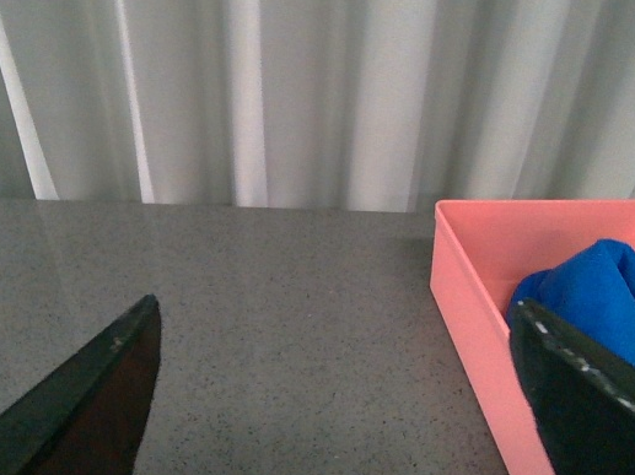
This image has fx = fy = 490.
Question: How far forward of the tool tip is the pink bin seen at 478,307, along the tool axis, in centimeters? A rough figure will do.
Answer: 22cm.

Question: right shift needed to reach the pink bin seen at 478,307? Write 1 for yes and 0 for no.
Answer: 1

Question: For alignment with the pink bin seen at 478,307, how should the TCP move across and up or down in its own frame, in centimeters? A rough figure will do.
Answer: Right: 15cm; down: 20cm.

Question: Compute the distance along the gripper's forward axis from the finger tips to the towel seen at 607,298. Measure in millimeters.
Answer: 233mm.

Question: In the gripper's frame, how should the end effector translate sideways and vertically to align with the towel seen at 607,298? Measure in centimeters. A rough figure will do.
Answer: Right: 26cm; down: 20cm.

